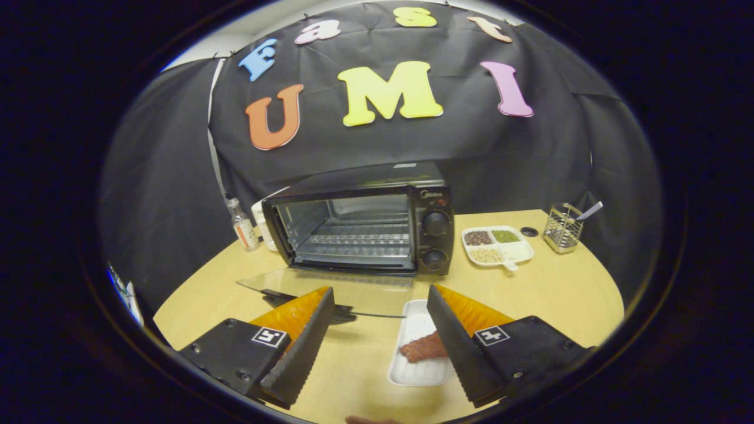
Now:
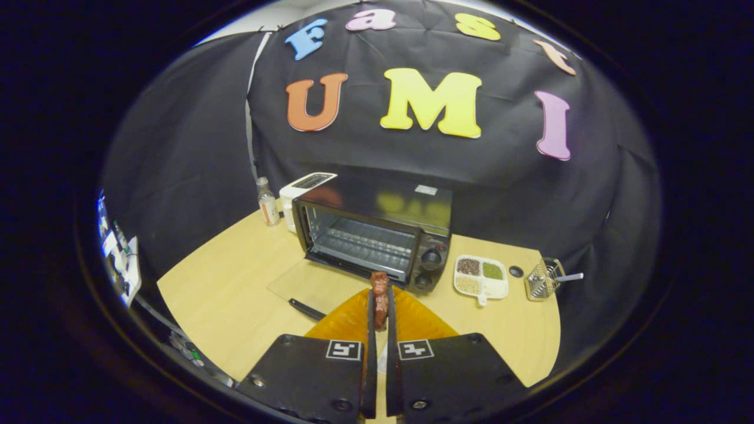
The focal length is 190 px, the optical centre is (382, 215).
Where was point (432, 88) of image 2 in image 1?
[386, 80]
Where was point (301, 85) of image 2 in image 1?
[259, 104]
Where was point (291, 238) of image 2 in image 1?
[273, 257]
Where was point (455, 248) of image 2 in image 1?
[457, 225]
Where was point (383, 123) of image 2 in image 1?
[346, 122]
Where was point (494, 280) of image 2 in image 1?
[512, 243]
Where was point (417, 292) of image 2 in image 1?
[431, 274]
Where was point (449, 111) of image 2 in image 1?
[407, 97]
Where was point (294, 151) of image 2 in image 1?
[262, 171]
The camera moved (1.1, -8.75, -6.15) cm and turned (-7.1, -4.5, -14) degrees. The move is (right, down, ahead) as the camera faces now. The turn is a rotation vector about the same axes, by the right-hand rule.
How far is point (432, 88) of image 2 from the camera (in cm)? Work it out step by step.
Match in image 1: (386, 80)
Lens distortion: too large to triangulate
Estimated depth: about 49.6 cm
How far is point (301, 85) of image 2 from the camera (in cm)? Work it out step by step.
Match in image 1: (259, 104)
Lens distortion: too large to triangulate
Estimated depth: about 58.0 cm
